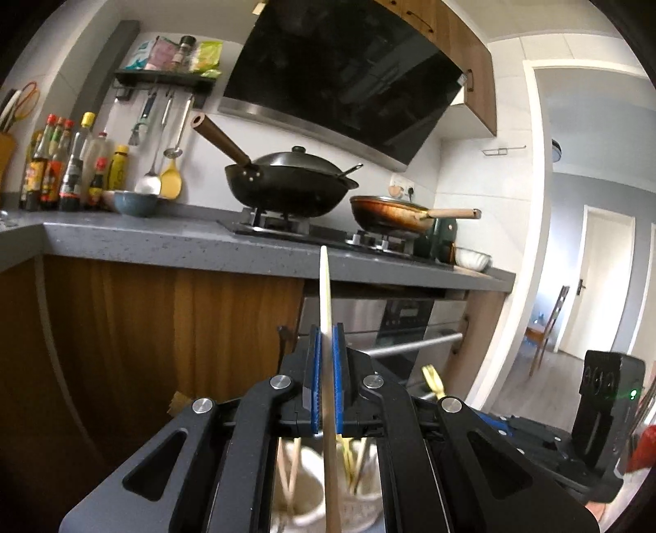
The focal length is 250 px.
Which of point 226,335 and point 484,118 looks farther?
point 484,118

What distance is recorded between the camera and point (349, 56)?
0.65 m

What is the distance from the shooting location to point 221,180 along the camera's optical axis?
80.3 cm

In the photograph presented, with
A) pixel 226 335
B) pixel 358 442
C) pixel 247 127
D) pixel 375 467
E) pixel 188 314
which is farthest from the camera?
pixel 247 127

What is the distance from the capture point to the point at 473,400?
1.02 m

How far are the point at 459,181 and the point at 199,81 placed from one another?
4.406 ft

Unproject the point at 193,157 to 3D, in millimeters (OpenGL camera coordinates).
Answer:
(-472, 400, -732)

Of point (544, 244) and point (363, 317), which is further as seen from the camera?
point (544, 244)

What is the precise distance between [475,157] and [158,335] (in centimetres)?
152.9

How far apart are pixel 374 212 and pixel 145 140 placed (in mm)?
835

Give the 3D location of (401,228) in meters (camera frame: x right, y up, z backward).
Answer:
(0.237, 0.137, -0.784)

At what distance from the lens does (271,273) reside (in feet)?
1.21

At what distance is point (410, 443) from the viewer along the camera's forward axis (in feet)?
0.17

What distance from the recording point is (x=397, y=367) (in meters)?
0.63

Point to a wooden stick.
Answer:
[326, 312]

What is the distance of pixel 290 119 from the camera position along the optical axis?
0.81 m

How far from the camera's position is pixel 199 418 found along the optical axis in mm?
60

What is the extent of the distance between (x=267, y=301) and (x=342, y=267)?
13.7cm
